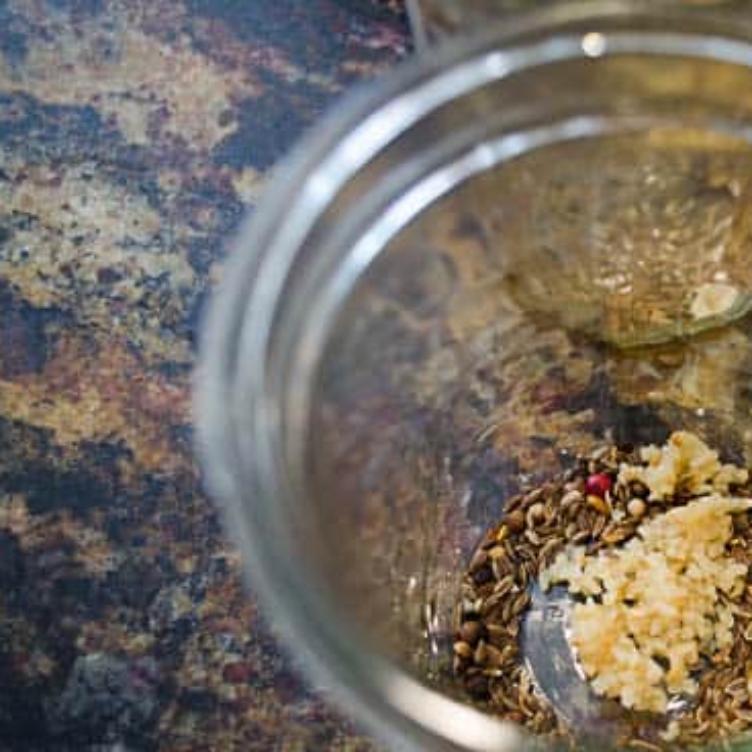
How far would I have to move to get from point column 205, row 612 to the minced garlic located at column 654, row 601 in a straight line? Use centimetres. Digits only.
7.9
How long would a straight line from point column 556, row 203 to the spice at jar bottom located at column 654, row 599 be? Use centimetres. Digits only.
7.0
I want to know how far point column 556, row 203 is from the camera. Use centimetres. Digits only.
37.3
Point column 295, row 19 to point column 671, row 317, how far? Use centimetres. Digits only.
10.0
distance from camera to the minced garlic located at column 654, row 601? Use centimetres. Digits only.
37.6
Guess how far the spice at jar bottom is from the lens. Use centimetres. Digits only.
37.7
